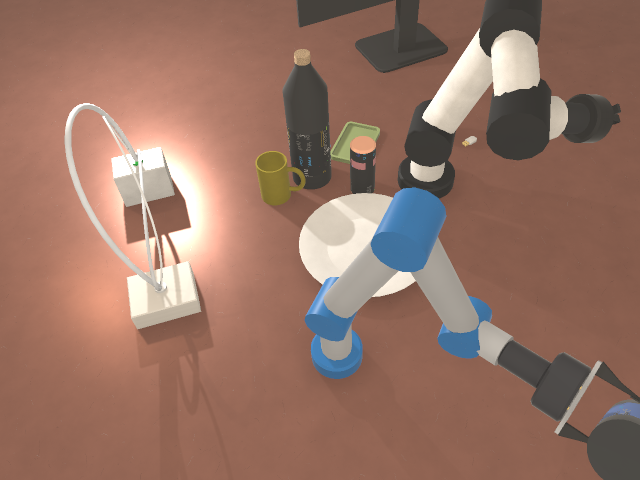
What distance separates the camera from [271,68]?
1.564 meters

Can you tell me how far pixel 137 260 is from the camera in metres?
1.157

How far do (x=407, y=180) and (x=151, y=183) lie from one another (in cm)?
54.8

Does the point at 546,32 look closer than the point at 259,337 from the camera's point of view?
No

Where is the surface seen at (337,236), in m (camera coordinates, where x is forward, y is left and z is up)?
(1.165, -0.036, 0.007)

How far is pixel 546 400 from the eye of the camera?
0.804 meters

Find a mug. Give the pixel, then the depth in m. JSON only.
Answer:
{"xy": [277, 180], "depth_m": 1.180}

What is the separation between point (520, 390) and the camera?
941 mm

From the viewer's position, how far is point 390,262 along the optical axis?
2.188 ft

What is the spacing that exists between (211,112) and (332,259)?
0.573 metres

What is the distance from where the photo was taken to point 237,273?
44.22 inches

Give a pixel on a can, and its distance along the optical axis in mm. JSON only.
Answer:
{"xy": [362, 165], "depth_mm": 1159}

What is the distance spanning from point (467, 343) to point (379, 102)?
0.770 metres

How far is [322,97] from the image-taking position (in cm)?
109.0

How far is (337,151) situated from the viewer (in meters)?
1.331

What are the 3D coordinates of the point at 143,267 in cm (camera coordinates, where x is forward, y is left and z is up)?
(114.4, 35.4, -5.5)

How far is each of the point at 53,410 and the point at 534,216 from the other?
3.209 ft

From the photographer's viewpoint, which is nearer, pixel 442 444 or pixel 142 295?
pixel 442 444

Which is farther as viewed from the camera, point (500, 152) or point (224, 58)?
point (224, 58)
